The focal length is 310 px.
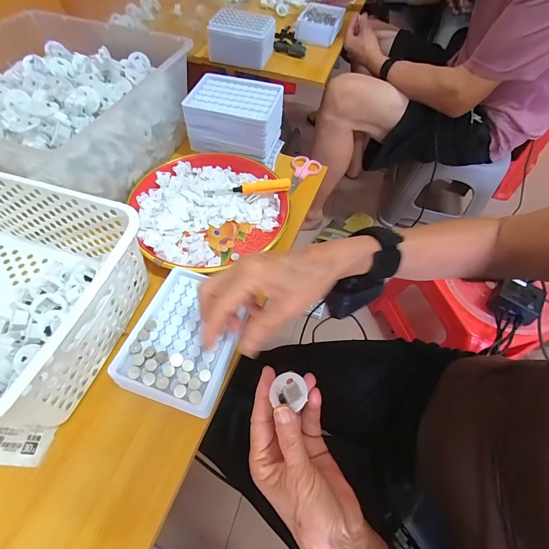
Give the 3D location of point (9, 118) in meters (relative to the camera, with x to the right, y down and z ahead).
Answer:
(-0.320, -0.188, 0.362)

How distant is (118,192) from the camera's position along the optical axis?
1.381ft

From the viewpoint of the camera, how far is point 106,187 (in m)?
0.400

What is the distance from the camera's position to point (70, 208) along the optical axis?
0.327 meters

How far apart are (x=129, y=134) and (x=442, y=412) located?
501 millimetres

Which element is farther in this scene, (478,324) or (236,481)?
(478,324)

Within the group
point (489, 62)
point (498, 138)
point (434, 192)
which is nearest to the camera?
point (489, 62)

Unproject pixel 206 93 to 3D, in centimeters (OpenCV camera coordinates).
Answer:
(-10.5, -27.9, 46.8)

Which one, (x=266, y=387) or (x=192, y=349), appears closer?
(x=266, y=387)

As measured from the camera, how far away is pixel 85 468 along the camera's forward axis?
280mm

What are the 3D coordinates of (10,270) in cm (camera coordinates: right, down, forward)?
(-32.9, -0.6, 38.2)

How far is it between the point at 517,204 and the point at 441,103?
2.710 ft

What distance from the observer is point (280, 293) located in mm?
255

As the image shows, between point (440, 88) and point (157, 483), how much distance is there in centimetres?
80.7

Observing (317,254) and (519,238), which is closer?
(317,254)

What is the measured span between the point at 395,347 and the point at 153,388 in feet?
1.146

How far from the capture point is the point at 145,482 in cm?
28.2

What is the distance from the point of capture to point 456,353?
427 mm

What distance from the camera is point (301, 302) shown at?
25.6 centimetres

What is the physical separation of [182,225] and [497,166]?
89.7cm

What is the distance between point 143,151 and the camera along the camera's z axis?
436mm

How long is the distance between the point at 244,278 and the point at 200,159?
0.309 meters

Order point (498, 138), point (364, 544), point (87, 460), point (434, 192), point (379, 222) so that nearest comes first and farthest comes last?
point (364, 544)
point (87, 460)
point (498, 138)
point (379, 222)
point (434, 192)
